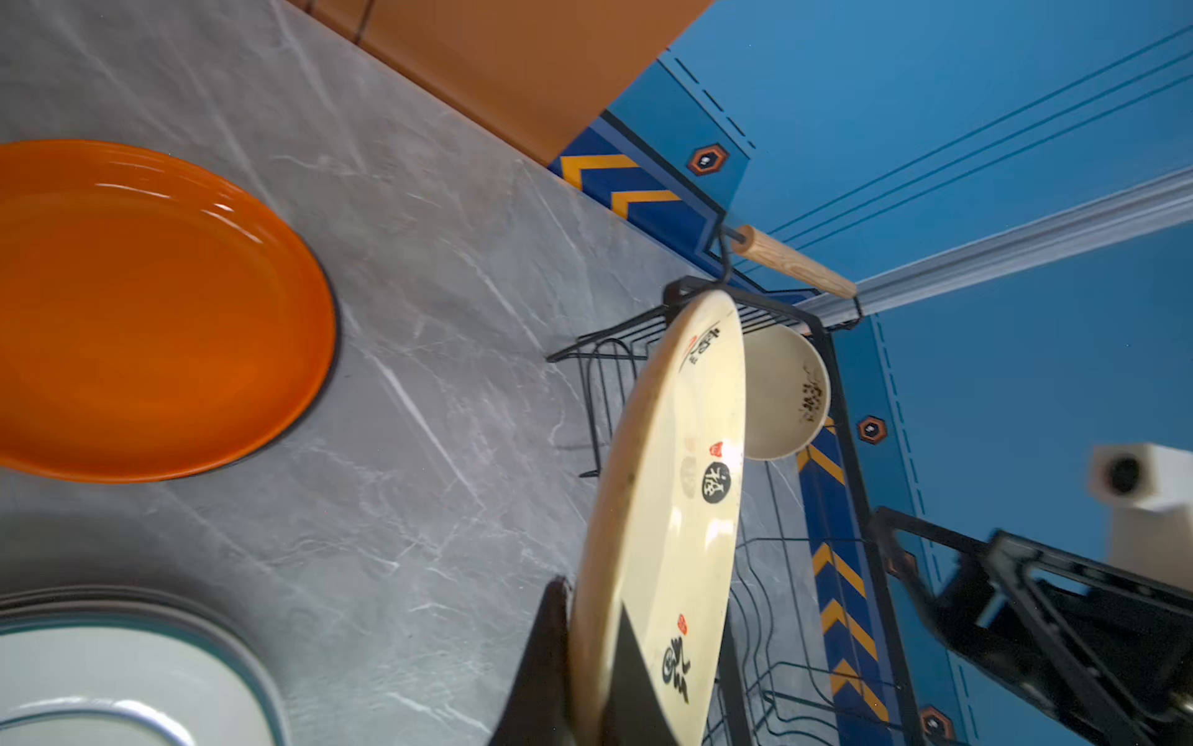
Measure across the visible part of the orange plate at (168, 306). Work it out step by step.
Actual size ≈ 15.2 cm
Edges: (168, 156), (168, 478)
Apparent size = 478 − 156 = 322 px
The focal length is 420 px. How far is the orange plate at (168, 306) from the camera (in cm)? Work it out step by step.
Distance from the camera = focal length × actual size / apparent size = 420 × 15.2 / 322 = 19.8 cm
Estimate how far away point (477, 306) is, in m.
0.357
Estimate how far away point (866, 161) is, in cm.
48.6
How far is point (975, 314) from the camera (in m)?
0.640
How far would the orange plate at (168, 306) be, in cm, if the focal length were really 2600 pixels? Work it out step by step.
Distance from the camera = focal length × actual size / apparent size = 2600 × 15.2 / 322 = 122.7 cm
